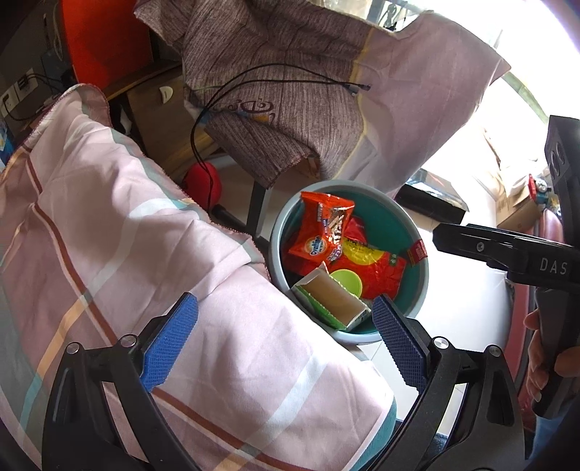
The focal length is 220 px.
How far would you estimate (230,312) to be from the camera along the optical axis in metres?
0.145

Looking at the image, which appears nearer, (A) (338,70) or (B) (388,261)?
(B) (388,261)

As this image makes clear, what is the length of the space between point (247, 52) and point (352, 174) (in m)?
0.367

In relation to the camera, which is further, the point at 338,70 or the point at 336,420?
the point at 338,70

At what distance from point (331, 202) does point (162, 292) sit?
0.244 m

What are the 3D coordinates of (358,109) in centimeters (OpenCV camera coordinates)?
(15.2, -25.2, 37.9)

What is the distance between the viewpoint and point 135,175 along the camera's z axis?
176 mm

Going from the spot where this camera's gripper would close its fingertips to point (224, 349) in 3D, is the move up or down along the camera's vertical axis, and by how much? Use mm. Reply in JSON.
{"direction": "down", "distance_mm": 43}

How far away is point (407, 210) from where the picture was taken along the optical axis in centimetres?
91.2

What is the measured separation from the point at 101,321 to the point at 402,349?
0.222 metres

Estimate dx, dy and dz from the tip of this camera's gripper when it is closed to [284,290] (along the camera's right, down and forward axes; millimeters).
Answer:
(1, 25, 106)

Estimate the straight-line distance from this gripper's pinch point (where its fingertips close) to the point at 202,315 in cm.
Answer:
5.9

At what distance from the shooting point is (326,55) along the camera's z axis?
0.391m

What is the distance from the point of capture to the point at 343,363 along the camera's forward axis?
156 mm

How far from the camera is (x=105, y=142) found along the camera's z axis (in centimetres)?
18.1

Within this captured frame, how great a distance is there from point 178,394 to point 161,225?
134mm

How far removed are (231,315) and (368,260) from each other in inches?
9.03

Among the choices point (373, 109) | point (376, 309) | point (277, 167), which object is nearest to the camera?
point (376, 309)

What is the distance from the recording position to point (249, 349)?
0.139 m

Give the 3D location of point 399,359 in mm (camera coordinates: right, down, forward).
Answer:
(50, 54, 76)

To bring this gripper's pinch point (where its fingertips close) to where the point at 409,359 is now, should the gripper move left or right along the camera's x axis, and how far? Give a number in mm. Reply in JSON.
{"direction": "right", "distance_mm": 50}

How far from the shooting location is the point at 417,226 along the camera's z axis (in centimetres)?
87.0

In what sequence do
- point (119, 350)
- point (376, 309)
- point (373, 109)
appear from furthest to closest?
1. point (373, 109)
2. point (376, 309)
3. point (119, 350)

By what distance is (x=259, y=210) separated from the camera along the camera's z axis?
591 mm

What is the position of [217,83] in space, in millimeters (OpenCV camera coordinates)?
(-130, -297, 350)

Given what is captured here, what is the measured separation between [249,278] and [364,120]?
37.7 centimetres

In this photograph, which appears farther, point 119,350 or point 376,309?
point 376,309
